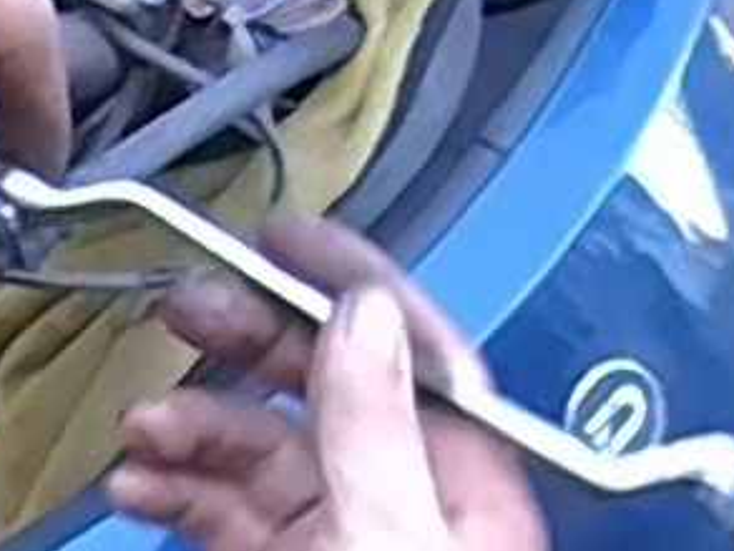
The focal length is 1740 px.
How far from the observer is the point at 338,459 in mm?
342

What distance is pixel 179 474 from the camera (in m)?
0.373

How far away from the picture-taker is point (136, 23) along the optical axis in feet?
1.462

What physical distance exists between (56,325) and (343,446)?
8.01 inches

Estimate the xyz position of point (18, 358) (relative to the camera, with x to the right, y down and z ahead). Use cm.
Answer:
(-10.8, 2.5, 53.3)

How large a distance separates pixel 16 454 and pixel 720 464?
23.4 centimetres

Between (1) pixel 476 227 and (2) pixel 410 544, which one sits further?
(1) pixel 476 227

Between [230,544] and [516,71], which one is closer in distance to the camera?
[230,544]

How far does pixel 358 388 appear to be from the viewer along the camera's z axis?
13.76 inches

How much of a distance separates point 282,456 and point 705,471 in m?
0.093

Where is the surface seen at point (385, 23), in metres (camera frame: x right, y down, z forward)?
(0.005, -0.068, 0.482)

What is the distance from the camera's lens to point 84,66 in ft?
1.446

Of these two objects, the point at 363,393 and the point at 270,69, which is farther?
the point at 270,69

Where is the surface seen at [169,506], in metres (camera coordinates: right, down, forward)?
(-0.043, 0.050, 0.373)

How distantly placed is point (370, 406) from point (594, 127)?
188mm

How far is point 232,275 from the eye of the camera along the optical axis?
0.380 meters

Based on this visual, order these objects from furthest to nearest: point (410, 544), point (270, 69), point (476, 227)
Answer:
point (476, 227), point (270, 69), point (410, 544)

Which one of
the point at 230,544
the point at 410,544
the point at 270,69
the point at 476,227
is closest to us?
the point at 410,544

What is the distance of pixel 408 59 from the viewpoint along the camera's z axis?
47.9 cm

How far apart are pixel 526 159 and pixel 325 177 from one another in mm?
66

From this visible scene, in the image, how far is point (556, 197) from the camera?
50.4cm

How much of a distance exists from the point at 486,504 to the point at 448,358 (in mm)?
34

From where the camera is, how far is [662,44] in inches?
20.32
